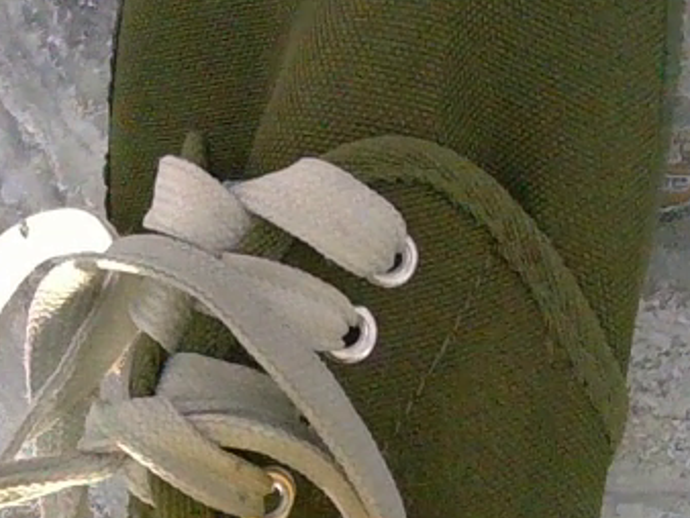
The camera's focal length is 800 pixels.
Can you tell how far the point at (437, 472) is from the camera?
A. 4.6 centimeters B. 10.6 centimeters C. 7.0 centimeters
B
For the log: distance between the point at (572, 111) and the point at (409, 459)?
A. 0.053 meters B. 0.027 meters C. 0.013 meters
A
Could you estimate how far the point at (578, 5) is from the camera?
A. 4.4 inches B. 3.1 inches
A
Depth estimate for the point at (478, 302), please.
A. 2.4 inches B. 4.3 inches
B
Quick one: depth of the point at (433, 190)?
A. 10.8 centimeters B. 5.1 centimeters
A
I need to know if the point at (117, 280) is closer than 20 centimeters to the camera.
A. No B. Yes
B
